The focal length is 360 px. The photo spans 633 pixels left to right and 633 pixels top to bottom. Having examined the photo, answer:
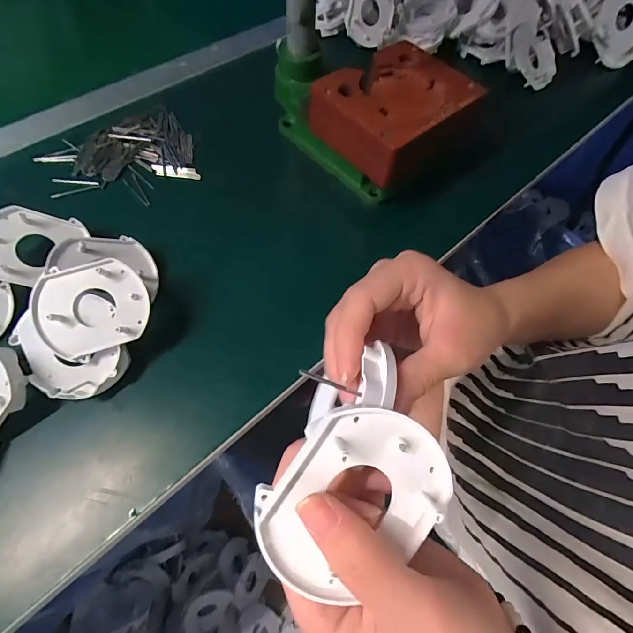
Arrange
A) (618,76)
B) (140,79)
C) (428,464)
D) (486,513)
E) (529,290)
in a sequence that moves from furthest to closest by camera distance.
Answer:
1. (618,76)
2. (140,79)
3. (486,513)
4. (529,290)
5. (428,464)

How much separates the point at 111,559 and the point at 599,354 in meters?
0.61

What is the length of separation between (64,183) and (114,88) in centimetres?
14.6

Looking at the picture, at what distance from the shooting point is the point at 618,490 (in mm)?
202

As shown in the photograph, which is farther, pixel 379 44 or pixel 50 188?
pixel 379 44

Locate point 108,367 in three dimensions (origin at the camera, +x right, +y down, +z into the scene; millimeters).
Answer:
(-141, 35, 248)

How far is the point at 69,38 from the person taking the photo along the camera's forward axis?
3.373 ft

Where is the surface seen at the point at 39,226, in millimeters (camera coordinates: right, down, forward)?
(-211, -68, 278)

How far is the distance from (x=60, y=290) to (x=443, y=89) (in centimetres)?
34.1

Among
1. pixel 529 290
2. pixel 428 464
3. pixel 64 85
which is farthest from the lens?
pixel 64 85

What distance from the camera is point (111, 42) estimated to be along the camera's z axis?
3.519 ft

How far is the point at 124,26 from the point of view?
40.57 inches

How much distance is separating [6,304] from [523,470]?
0.40m

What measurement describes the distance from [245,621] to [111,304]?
0.51 meters

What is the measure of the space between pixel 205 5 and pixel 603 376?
129.6cm

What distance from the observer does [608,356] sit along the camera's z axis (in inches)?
7.82

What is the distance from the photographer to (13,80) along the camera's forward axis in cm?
106.8

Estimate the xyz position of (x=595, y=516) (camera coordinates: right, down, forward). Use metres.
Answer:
(0.163, 0.117, 0.213)

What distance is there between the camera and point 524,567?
207 mm

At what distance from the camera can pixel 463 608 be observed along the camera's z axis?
0.404 feet

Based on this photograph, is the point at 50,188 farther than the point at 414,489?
Yes

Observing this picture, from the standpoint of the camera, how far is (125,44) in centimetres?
109.5

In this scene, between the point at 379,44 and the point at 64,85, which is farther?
the point at 64,85
